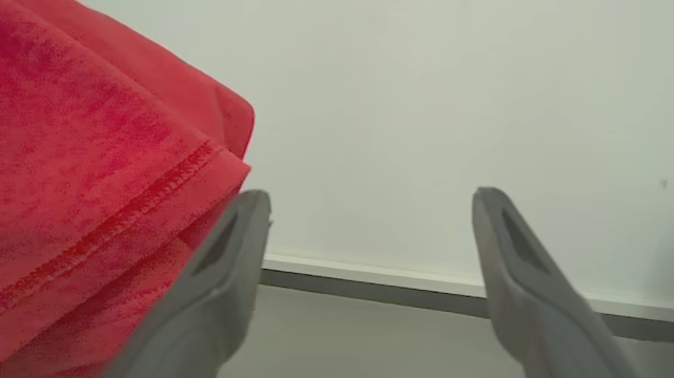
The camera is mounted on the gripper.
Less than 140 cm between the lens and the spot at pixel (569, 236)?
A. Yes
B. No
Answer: A
